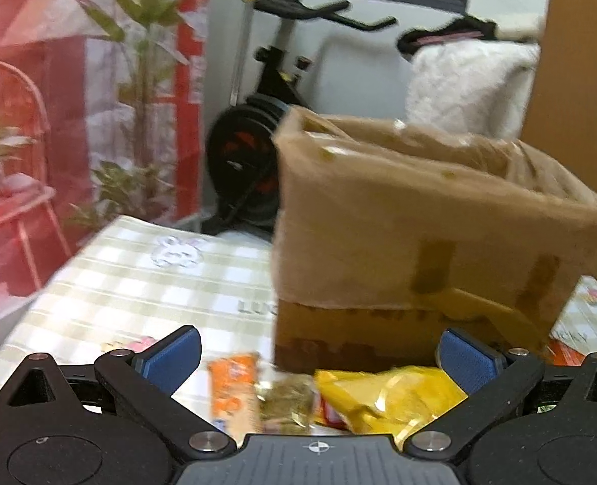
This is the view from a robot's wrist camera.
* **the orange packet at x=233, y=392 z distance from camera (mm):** 311
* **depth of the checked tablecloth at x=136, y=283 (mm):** 468
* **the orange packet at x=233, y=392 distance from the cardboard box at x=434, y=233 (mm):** 216
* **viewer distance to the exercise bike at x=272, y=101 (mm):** 1238
